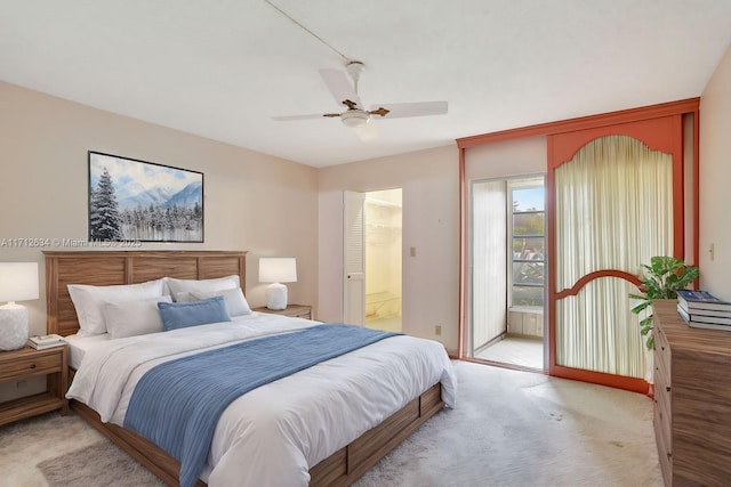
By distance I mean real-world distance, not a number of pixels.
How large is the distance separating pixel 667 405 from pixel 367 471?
5.20 feet

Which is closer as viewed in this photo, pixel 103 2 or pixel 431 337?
pixel 103 2

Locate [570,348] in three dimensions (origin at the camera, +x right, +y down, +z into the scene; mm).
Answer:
(2021, 1036, 3730)

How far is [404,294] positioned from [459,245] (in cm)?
97

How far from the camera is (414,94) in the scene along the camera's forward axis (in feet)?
9.87

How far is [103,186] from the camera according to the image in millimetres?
3398

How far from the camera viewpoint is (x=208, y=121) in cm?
369

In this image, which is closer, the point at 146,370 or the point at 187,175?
the point at 146,370

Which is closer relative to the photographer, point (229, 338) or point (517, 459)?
point (517, 459)

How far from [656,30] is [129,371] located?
366 centimetres

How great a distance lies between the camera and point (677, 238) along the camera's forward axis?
10.4 ft

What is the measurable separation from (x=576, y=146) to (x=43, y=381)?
201 inches

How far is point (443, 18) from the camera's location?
205 centimetres

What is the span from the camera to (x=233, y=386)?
191 centimetres

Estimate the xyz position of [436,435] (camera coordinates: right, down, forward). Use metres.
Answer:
(0.49, 1.32, 2.61)

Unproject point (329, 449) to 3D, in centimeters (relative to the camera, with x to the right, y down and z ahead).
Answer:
(-18, 101, 184)

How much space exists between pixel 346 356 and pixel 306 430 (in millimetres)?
790

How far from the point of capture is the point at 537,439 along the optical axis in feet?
8.41

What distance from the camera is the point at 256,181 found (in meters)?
4.76

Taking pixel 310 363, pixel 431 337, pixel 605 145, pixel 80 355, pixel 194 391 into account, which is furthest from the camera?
pixel 431 337

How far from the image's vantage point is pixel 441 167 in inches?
180

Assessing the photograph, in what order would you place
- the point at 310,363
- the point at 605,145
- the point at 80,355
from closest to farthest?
1. the point at 310,363
2. the point at 80,355
3. the point at 605,145

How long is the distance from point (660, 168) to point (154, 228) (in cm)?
473
